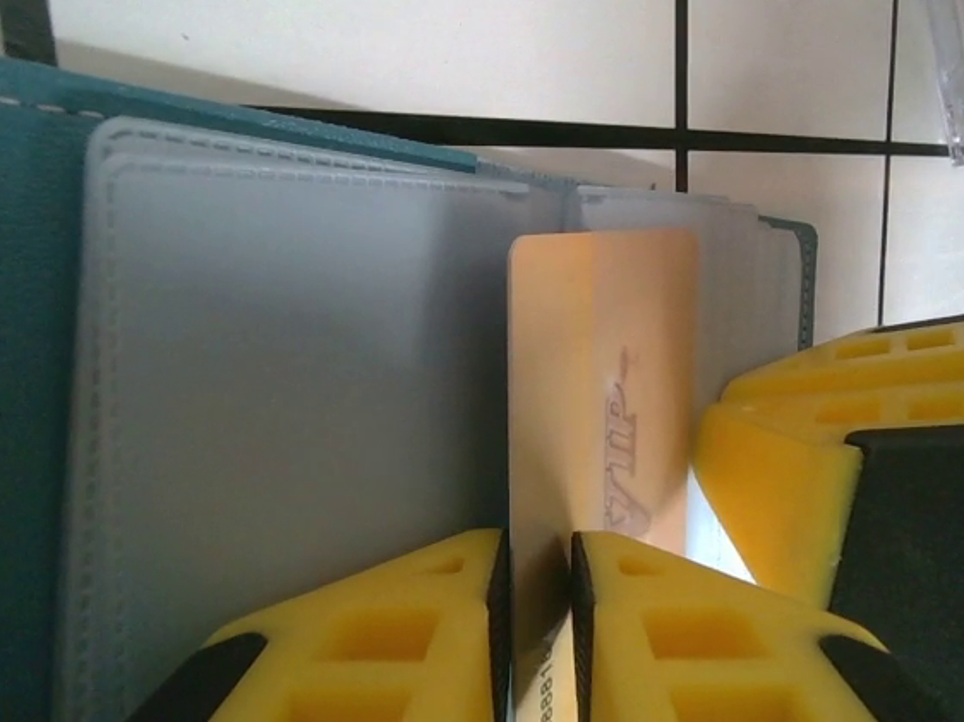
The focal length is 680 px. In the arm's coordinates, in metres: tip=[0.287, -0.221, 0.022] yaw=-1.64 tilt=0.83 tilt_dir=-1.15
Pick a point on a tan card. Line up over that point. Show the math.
Tan card: pixel (602, 397)
Spot straight below the gripper: (543, 561)
Error right in the image ~ 0.011 m
Error up in the image ~ 0.022 m
Image right, in the arm's axes = (cos(yaw), sin(yaw)) = (cos(-1.64), sin(-1.64)) = (-0.069, -0.998)
Image up, in the arm's axes = (-sin(yaw), cos(yaw)) = (0.998, -0.069)
Move = error right * image right + error up * image up = 0.011 * (-0.069, -0.998) + 0.022 * (0.998, -0.069) = (0.021, -0.012) m
Target = tip + move = (0.287, -0.221) + (0.021, -0.012) = (0.308, -0.233) m
Distance to move = sqrt(0.021**2 + (-0.012)**2) = 0.024 m
Already lined up (within 0.02 m)? 0.024 >= 0.02, so no
